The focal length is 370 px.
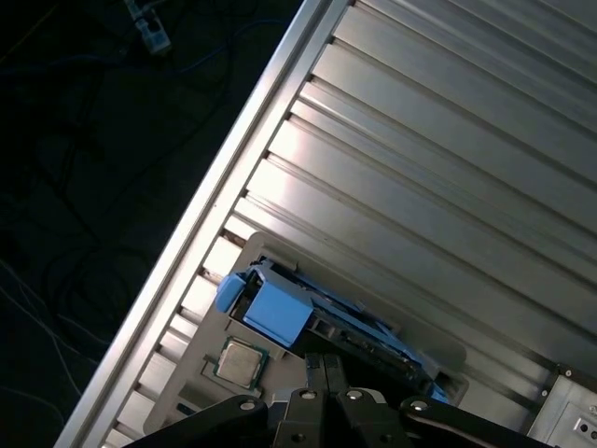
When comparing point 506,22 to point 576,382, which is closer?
point 576,382

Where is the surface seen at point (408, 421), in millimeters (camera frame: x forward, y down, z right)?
(102, 54, 31)

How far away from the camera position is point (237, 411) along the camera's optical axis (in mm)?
103

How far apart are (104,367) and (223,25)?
111.6 centimetres

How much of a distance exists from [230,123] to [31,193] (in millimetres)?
667

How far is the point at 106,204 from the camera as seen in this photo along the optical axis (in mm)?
1141

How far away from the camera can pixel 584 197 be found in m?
0.33

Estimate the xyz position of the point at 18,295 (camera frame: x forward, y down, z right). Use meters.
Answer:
(1.169, 0.213, -0.898)

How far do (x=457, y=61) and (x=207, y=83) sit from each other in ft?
3.16

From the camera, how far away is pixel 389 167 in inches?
13.04

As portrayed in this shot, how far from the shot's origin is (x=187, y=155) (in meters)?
1.14

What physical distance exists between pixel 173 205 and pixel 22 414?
33.23 inches

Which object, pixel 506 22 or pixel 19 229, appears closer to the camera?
pixel 506 22

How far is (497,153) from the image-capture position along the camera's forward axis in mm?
331

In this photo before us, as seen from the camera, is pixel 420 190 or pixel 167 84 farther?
pixel 167 84

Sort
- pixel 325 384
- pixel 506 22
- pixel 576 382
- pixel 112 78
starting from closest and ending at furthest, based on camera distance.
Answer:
pixel 325 384 → pixel 576 382 → pixel 506 22 → pixel 112 78

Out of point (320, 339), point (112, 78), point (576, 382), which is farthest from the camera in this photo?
point (112, 78)

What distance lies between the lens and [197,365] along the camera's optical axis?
319 mm

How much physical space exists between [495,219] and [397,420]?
284mm

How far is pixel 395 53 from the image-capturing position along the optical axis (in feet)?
1.09

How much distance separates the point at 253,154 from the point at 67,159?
3.498 ft

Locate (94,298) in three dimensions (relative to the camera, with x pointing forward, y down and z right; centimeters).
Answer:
(115.6, 21.9, -64.3)

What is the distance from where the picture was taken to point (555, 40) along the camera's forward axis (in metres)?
0.33
